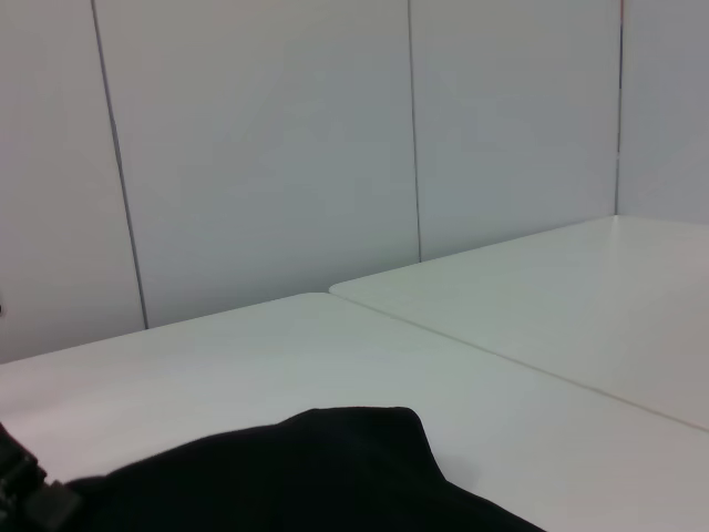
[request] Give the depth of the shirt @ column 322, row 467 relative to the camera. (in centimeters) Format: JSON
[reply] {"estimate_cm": 39.7}
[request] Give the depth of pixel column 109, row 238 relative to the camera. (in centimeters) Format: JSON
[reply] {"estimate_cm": 76.2}
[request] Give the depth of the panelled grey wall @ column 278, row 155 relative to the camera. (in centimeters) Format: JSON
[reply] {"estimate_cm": 84.0}
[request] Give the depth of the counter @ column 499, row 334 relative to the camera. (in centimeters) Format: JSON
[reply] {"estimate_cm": 64.9}
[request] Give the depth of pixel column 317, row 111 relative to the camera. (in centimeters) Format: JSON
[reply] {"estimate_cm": 85.3}
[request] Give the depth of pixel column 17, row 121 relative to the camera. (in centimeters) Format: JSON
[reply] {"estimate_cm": 69.7}
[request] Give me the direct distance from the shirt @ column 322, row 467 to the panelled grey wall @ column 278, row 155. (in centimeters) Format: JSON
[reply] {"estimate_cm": 51.9}
